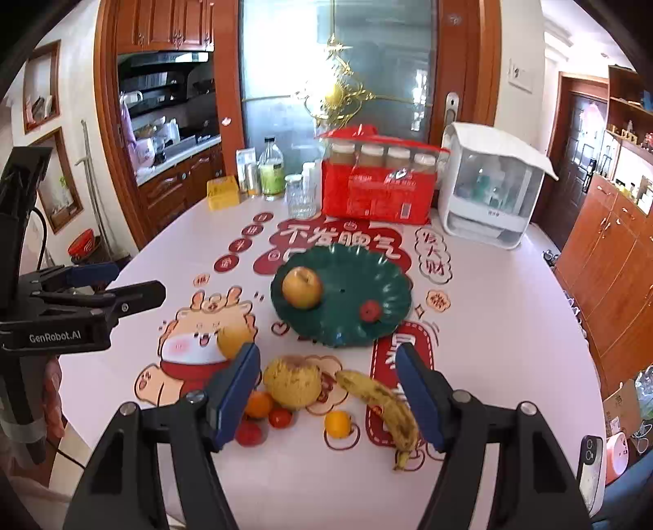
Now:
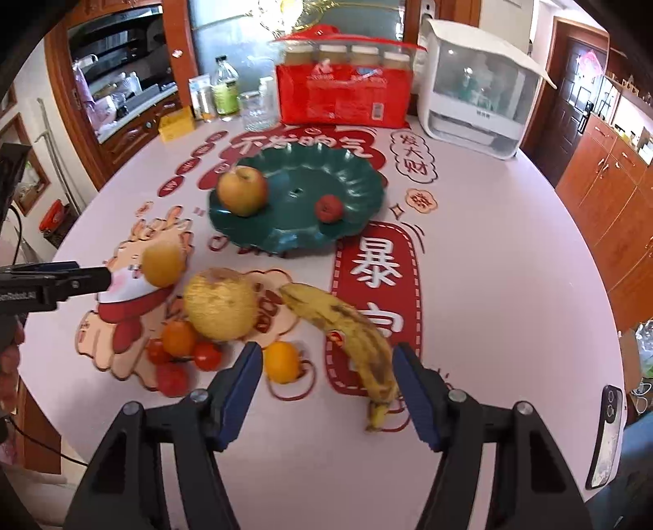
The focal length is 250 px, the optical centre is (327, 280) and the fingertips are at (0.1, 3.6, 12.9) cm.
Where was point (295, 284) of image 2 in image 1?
[347, 371]
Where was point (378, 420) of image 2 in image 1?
[402, 463]
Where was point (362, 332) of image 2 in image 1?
[395, 405]
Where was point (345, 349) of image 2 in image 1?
[382, 416]
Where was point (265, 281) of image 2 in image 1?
[321, 366]
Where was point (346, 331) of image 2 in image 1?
[385, 405]
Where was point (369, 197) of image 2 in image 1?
[399, 301]
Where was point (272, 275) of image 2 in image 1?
[326, 361]
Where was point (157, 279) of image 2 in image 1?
[230, 353]
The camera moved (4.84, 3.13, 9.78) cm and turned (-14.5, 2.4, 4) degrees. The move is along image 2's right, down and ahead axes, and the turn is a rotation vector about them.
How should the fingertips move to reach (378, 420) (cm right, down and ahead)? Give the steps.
Same point in image 1: (402, 463)
Lens distortion: too large to triangulate
Depth by eye ≈ 17.3 cm
Right of the camera ≈ 4.0 cm
Down from the camera ≈ 11.2 cm
Offset = (right, down, depth) − fingertips = (4.0, 11.2, 17.3) − (0.1, 3.6, 12.9) = (3.9, 7.6, 4.4) cm
Is that point where the fingertips would close? no
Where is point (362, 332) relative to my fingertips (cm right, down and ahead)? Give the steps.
Same point in image 1: (395, 405)
Lens distortion: too large to triangulate
Depth by eye ≈ 19.4 cm
Right of the camera ≈ 2.8 cm
Down from the camera ≈ 4.2 cm
Offset = (right, down, depth) − fingertips = (2.8, 4.2, 19.4) − (0.1, 3.6, 12.9) = (2.7, 0.6, 6.5) cm
Is that point where the fingertips would close? no
